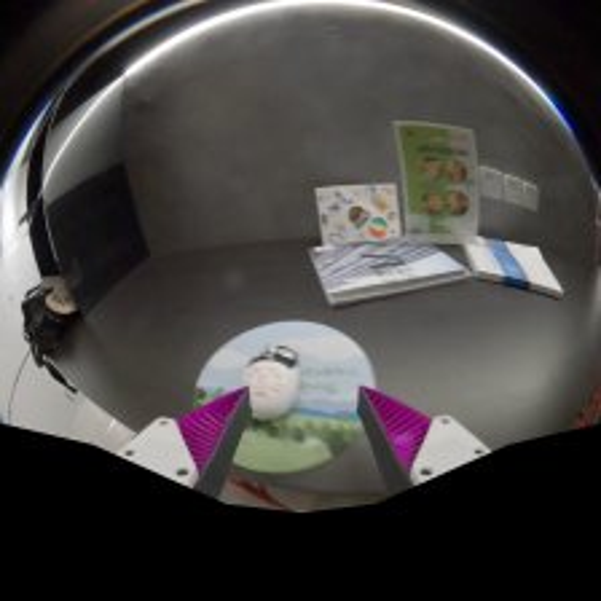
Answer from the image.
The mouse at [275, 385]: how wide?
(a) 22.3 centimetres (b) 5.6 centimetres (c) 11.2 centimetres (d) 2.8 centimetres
(b) 5.6 centimetres
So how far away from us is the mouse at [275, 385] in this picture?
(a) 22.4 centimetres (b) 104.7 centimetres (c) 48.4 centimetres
(a) 22.4 centimetres
